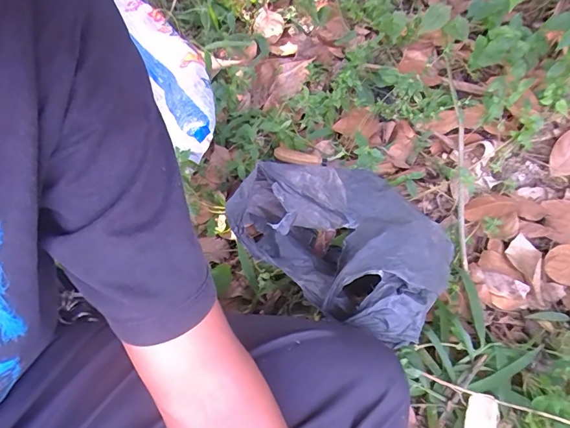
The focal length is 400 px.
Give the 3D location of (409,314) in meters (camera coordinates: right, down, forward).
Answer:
(0.130, 0.106, 0.424)

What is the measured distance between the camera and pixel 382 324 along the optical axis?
421 millimetres

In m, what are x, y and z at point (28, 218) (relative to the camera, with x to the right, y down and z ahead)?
(-0.138, 0.003, 0.216)

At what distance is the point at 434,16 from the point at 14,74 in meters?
0.796

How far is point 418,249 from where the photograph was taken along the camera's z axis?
45.6cm

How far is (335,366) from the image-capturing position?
1.127ft

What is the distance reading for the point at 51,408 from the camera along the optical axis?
0.350 meters

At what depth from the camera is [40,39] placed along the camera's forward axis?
19.4 cm

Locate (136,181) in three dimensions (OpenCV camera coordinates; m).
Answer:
(-0.086, -0.019, 0.236)

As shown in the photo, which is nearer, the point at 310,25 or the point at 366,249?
the point at 366,249

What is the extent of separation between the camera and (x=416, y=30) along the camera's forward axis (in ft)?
2.658

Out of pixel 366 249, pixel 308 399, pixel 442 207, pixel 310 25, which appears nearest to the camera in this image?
pixel 308 399

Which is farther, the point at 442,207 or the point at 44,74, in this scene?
the point at 442,207

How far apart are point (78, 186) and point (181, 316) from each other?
0.100 m

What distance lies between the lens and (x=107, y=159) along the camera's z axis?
9.10 inches

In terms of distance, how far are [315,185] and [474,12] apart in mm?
603

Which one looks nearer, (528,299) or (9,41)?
(9,41)

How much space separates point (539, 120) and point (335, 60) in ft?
1.309

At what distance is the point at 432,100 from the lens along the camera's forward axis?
77.6cm

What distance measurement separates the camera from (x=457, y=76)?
81.1 centimetres

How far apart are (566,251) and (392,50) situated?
50.6 cm

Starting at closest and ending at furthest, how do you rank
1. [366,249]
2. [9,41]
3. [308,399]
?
1. [9,41]
2. [308,399]
3. [366,249]

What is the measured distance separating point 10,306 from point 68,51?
14.8 centimetres
